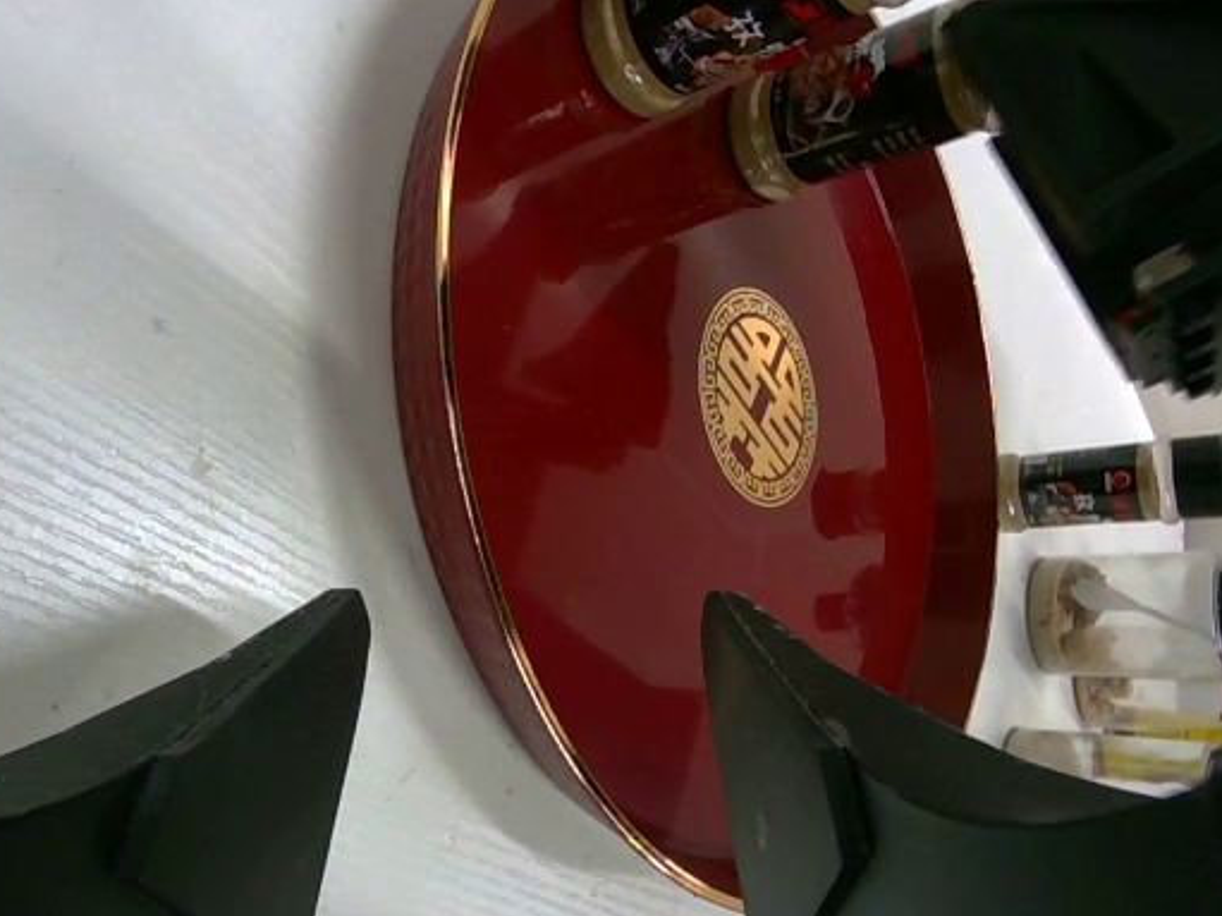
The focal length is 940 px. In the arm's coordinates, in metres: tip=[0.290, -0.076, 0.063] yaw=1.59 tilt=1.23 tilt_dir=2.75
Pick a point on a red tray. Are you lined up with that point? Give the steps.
Red tray: at (570, 376)
Spot straight below the gripper: (345, 621)
Offset right in the picture ~ 0.060 m
Offset up in the picture ~ 0.062 m
Picture right, in the arm's axes = (cos(yaw), sin(yaw)) = (cos(1.59), sin(1.59)) = (-0.019, 1.000)
Picture up, in the arm's axes = (-sin(yaw), cos(yaw)) = (-1.000, -0.019)
Move = offset right * picture right + offset up * picture up = 0.060 * (-0.019, 1.000) + 0.062 * (-1.000, -0.019) = (-0.063, 0.059) m
Goal = tip + move = (0.290, -0.076) + (-0.063, 0.059) = (0.227, -0.017) m
Distance to move = sqrt((-0.063)**2 + 0.059**2) = 0.086 m
Lined up (within 0.02 m)? 0.086 >= 0.02, so no
